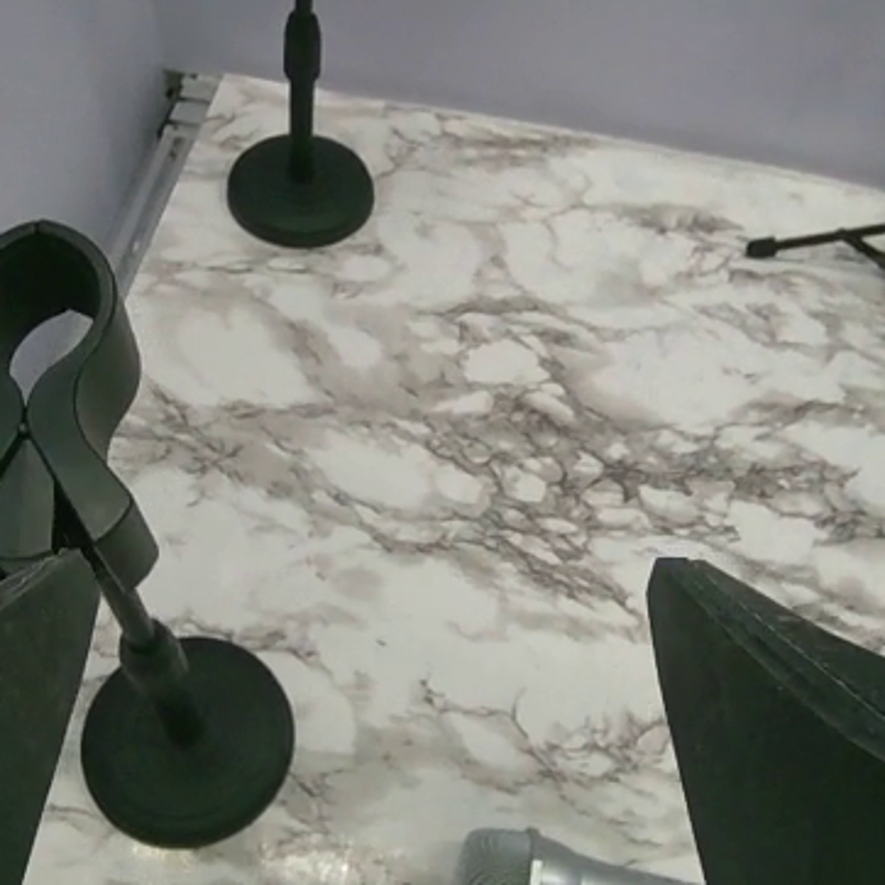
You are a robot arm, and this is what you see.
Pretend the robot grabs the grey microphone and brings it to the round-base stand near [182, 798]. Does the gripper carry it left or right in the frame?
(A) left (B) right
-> A
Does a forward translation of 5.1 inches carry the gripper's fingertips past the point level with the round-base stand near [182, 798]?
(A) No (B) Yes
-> B
